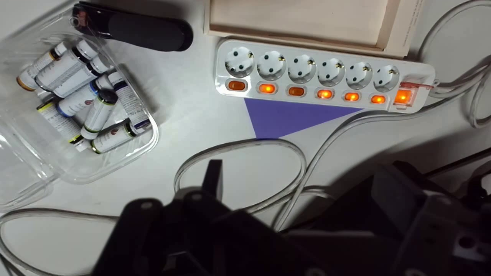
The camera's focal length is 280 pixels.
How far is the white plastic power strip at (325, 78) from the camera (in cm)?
40.2
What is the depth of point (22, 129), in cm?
39.1
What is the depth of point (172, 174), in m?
0.461
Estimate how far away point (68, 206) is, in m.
0.456
